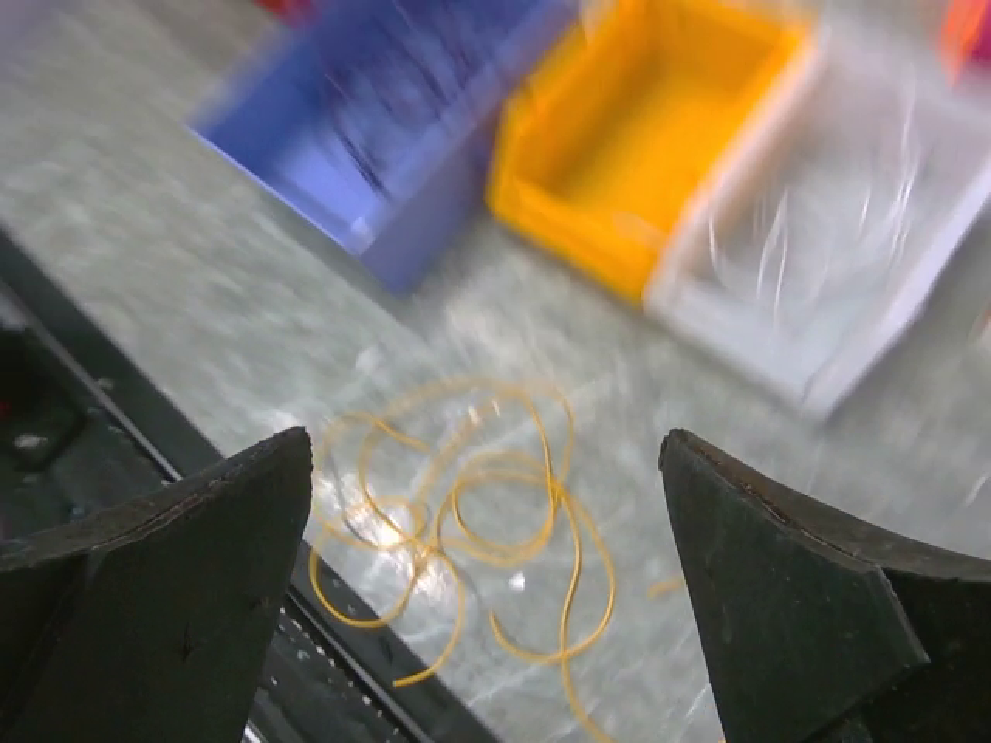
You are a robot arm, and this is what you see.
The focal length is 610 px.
Relative to the blue bin @ (363, 119), the gripper is on the right.
In this photo, the way the blue bin @ (363, 119) must go, left or right, to reach the yellow bin @ (644, 119) is right.
